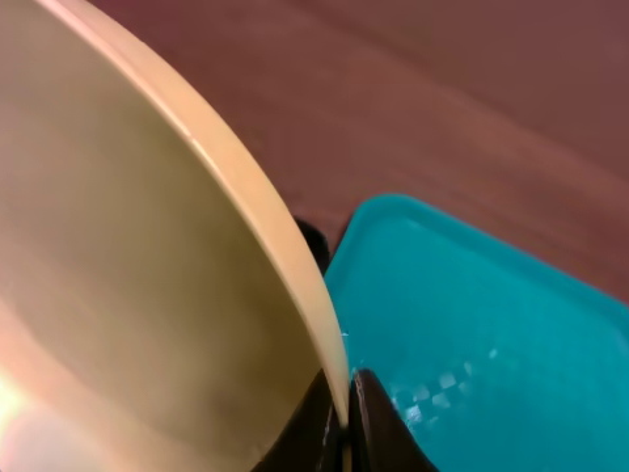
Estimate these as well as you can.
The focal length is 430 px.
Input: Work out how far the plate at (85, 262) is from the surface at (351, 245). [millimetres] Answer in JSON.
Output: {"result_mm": 237}
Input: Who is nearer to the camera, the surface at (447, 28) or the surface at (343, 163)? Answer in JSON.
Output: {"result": "surface at (343, 163)"}
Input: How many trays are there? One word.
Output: One
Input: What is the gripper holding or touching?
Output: The rim of a beige round dish
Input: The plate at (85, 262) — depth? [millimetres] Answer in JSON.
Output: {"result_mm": 127}
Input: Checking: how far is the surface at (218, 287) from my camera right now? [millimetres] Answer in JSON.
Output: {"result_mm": 107}
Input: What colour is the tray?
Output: The tray is teal.
